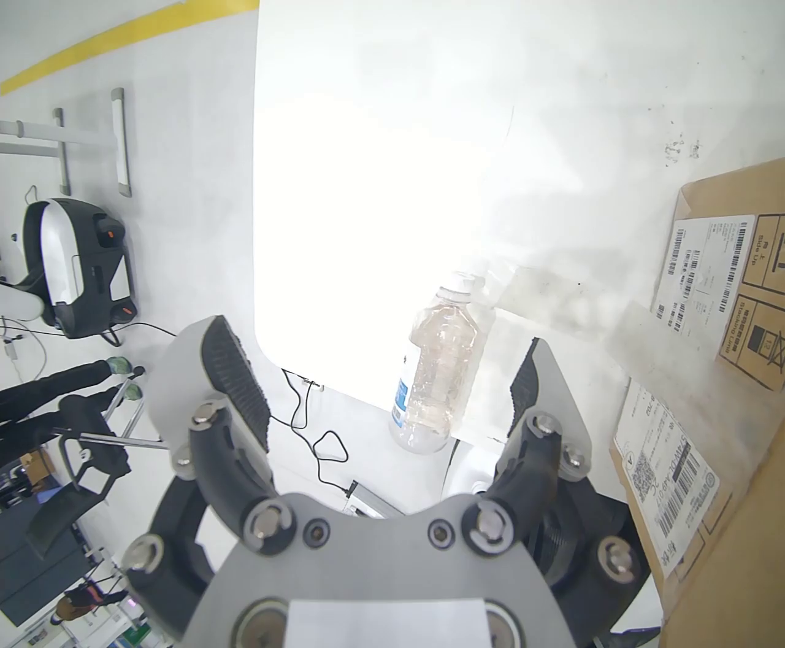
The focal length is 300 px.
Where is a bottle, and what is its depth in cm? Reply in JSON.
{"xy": [443, 340], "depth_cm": 28.3}
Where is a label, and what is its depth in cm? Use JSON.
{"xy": [413, 351], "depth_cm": 27.0}
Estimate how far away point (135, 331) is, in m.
1.640
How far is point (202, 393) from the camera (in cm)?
8.8
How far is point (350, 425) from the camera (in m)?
1.202
